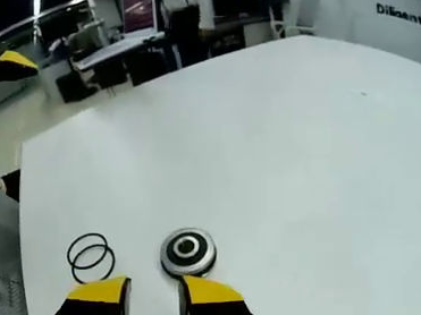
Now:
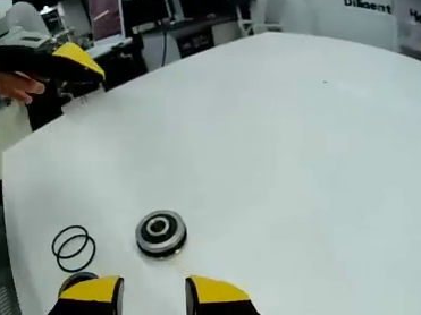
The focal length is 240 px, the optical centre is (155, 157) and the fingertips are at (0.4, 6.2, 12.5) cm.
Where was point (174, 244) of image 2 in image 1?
[203, 267]
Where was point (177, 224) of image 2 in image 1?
[207, 245]
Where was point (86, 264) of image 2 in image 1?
[104, 277]
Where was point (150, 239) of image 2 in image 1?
[177, 261]
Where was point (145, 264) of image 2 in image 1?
[167, 283]
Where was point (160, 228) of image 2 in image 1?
[189, 249]
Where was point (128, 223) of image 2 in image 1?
[151, 234]
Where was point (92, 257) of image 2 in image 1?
[111, 270]
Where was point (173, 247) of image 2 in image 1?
[201, 270]
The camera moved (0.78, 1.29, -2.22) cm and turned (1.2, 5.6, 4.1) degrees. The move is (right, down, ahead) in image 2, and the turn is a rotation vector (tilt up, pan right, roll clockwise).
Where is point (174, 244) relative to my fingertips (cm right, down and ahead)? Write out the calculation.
Same point in image 1: (203, 267)
Lens distortion: too large to triangulate
Depth ≈ 17.8 cm
Right of the camera ≈ 1.5 cm
Down from the camera ≈ 6.7 cm
From the fingertips = (right, down, depth) - fingertips = (1.5, 6.7, 17.8) - (0.4, 6.2, 12.5) = (1.1, 0.5, 5.3) cm
Is that point where the fingertips would close? no
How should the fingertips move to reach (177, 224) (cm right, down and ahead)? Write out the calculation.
Same point in image 1: (207, 245)
Lens distortion: too large to triangulate
Depth ≈ 18.8 cm
Right of the camera ≈ 1.8 cm
Down from the camera ≈ 5.4 cm
From the fingertips = (right, down, depth) - fingertips = (1.8, 5.4, 18.8) - (0.4, 6.2, 12.5) = (1.4, -0.8, 6.3) cm
Is that point where the fingertips would close? no
